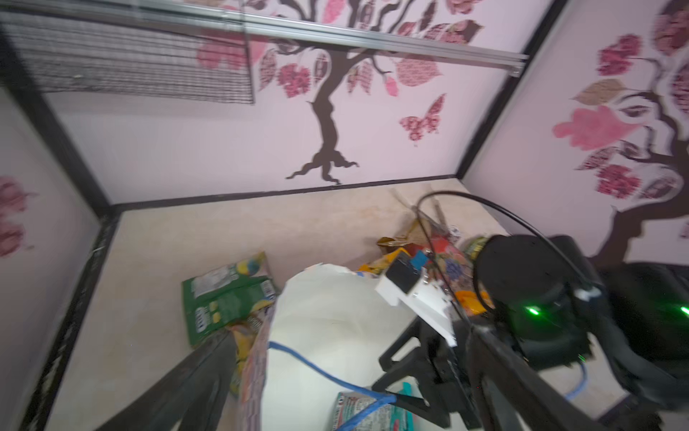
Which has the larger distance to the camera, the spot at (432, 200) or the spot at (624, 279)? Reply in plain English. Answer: It's the spot at (432, 200).
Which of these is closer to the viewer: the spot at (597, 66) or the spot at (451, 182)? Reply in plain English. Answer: Looks like the spot at (597, 66).
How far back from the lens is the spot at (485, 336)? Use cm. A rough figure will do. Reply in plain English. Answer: It's roughly 9 centimeters from the lens.
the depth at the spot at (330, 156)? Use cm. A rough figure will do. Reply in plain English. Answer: Somewhere near 78 centimeters.
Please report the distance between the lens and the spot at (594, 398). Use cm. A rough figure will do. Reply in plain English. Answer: About 50 centimeters.
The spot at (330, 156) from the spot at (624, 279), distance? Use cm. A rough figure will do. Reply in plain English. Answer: Looks like 68 centimeters.
